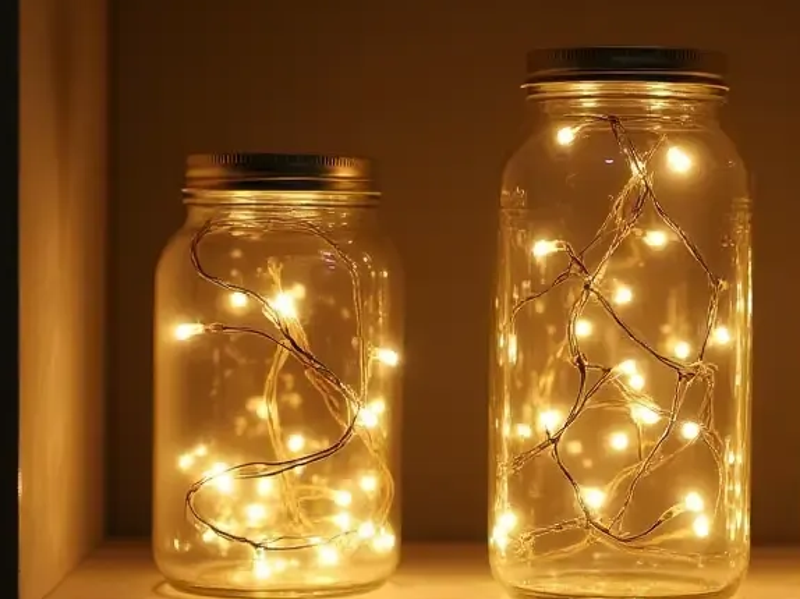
> How much distance separates the camera from the jar lid at <626, 66>?
1) 110.8 cm
2) 187.9 cm
3) 540.1 cm
4) 318.5 cm
1
> wondering how long the jar lid at <626, 66> is
1) 8.3 cm
2) 15.9 cm
1
> what depth is the gold metal jar lid at <279, 173> at
1) 170.7 cm
2) 112.2 cm
3) 73.7 cm
2
> What is the true length of the gold metal jar lid at <279, 173>, not its size in pixels?
1) 4.7 cm
2) 7.9 cm
2
> How far is it from the jar lid at <626, 66> over to the glass mason jar at <623, 335>?
1) 6.1 cm
2) 4.3 cm
3) 12.6 cm
4) 8.8 cm
3
